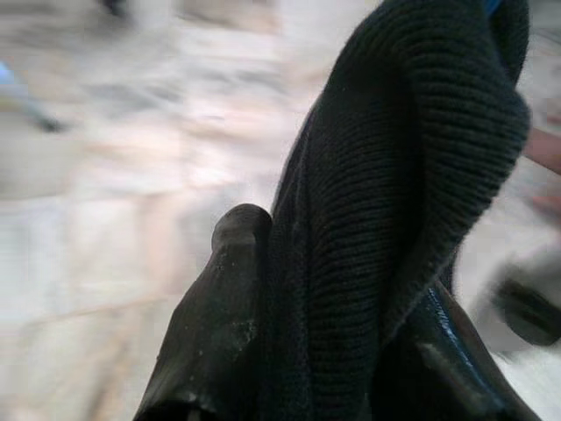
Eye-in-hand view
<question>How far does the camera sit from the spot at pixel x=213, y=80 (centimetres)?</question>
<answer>95.0 cm</answer>
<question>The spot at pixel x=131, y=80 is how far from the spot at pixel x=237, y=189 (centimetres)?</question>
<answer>43.9 cm</answer>
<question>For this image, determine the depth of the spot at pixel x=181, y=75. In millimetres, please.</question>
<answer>952 mm</answer>
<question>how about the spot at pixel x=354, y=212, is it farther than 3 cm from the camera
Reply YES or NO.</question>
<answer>YES</answer>
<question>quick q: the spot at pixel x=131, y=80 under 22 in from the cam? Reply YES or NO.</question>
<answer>NO</answer>
